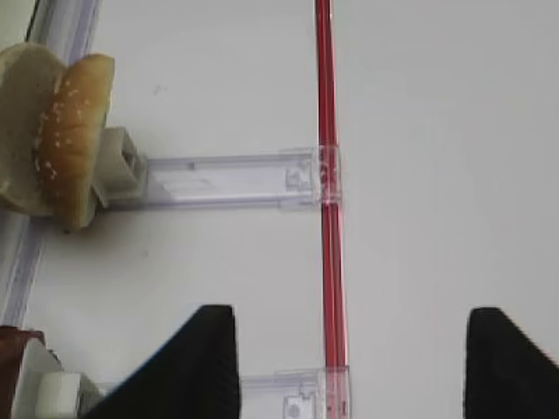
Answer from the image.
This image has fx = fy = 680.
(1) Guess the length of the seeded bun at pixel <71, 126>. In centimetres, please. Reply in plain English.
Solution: I'd guess 7.9cm.
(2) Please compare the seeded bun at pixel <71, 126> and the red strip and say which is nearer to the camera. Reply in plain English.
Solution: Closer: the seeded bun
